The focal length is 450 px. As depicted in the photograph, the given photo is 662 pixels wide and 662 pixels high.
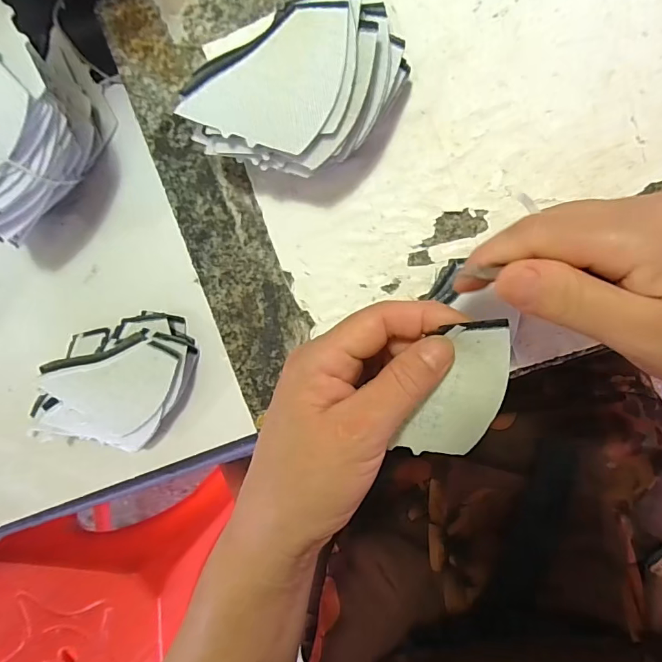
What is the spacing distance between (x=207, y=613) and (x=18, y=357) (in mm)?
259

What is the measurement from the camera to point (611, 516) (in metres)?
0.319

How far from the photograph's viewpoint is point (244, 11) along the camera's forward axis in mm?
272

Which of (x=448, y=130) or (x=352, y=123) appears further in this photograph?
(x=448, y=130)

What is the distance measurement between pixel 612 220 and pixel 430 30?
166mm

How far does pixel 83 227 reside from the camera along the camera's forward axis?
1.131ft

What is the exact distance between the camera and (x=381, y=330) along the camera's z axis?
206 mm

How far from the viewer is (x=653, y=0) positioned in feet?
0.745

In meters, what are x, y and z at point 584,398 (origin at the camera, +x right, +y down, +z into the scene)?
(0.226, 0.060, 0.374)

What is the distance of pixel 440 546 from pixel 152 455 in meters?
0.225

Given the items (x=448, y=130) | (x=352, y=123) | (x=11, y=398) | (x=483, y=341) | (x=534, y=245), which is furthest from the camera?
(x=11, y=398)

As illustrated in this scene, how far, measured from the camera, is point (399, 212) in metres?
0.269

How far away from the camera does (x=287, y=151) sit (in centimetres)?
23.2

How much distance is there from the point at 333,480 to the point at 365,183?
0.175 meters

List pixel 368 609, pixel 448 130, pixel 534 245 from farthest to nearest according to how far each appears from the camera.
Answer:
1. pixel 368 609
2. pixel 448 130
3. pixel 534 245

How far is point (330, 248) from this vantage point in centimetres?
28.0

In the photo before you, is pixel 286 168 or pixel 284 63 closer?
pixel 284 63

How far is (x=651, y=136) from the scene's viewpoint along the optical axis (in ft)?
0.772

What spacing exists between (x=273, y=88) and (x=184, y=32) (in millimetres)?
99

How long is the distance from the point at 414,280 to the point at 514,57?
0.449ft

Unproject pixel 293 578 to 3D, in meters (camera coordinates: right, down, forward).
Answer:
(-0.016, 0.119, 0.215)

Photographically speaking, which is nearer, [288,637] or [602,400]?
[288,637]

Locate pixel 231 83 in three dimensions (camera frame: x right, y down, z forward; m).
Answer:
(-0.047, -0.122, 0.229)
